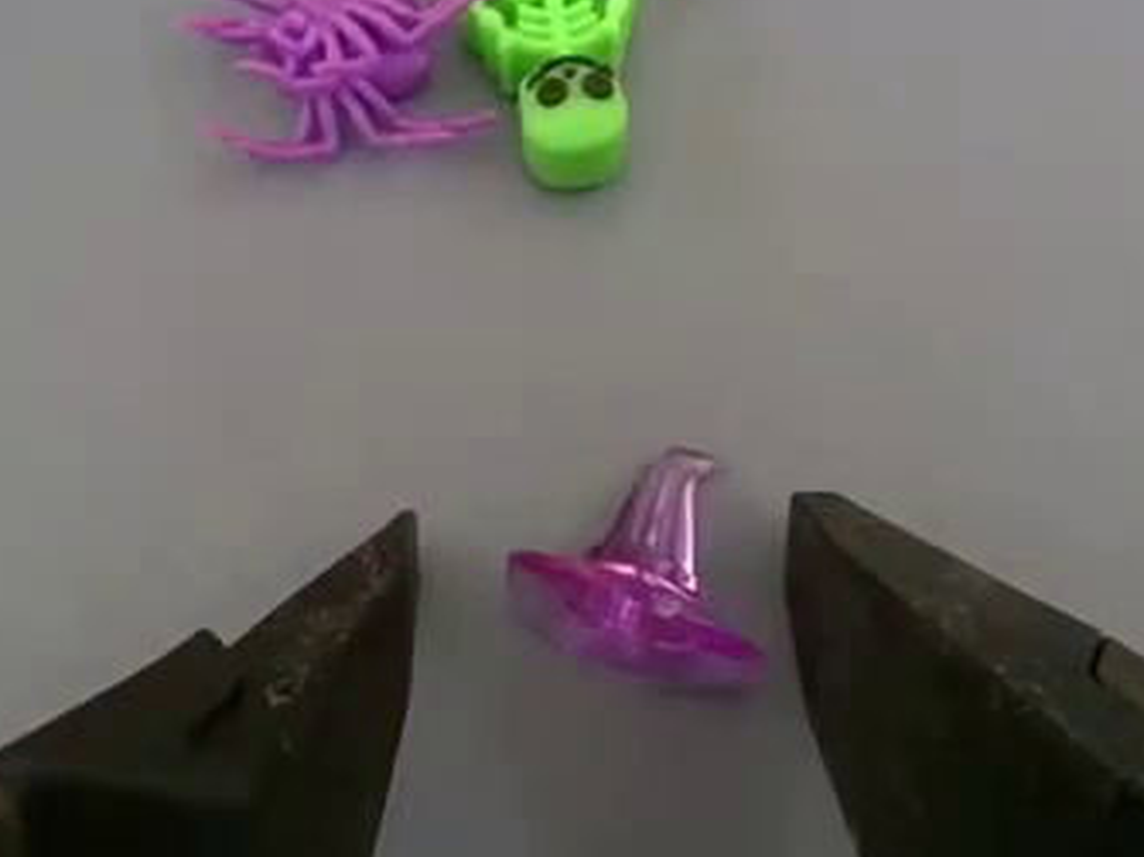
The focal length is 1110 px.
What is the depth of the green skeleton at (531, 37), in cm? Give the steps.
True size: about 1.7 cm
Endpoints: (468, 31), (627, 46)
Apparent size = sqrt((627 - 468)^2 + (46 - 31)^2) = 160 px
Distance = focal length * true size / apparent size = 1110 * 1.7 / 160 = 11.8 cm
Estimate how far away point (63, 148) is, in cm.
12.3
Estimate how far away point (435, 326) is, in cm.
11.7
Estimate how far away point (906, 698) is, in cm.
8.1
